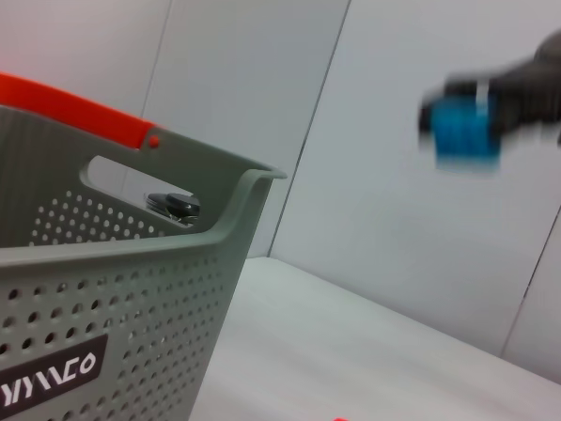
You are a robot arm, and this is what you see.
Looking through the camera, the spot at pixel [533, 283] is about 82.4 cm away.
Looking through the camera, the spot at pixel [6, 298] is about 19.1 cm away.
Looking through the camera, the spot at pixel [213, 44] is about 67.2 cm away.
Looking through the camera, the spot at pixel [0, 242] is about 46.0 cm away.
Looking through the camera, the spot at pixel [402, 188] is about 88.7 cm away.
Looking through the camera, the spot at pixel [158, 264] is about 26.2 cm away.
